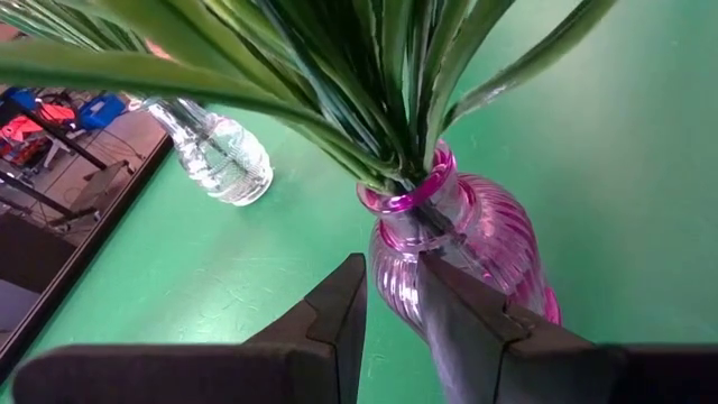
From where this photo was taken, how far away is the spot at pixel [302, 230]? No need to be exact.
Approx. 0.31 m.
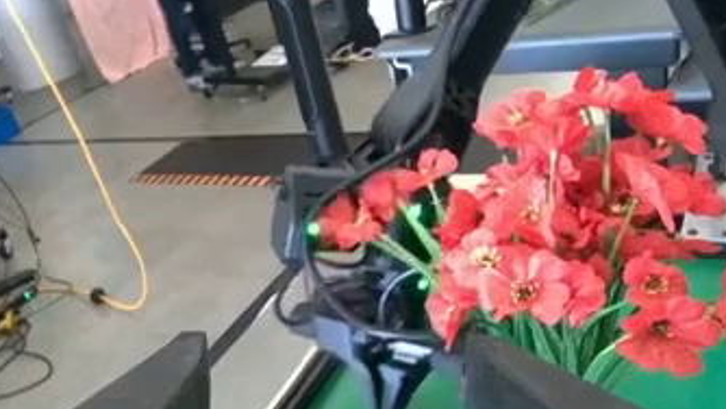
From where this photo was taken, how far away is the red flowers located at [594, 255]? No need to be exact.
Approx. 0.31 m.
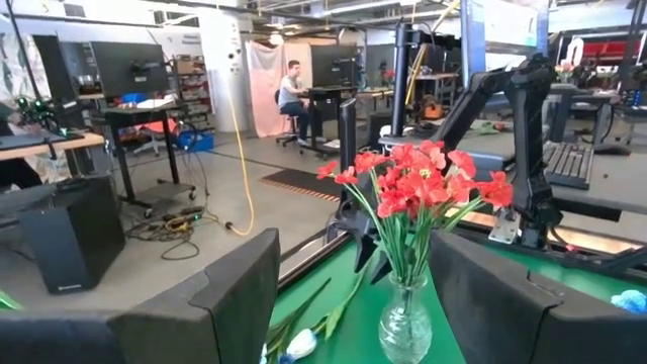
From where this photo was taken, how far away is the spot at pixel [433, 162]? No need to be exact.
Approx. 0.37 m.
